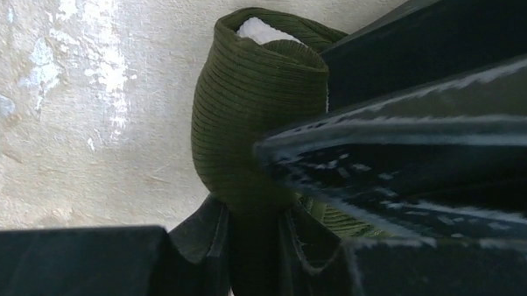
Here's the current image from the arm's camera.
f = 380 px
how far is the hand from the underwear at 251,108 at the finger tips 55 millimeters.
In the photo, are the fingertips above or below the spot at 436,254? Above.
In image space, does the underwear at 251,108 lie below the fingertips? No.
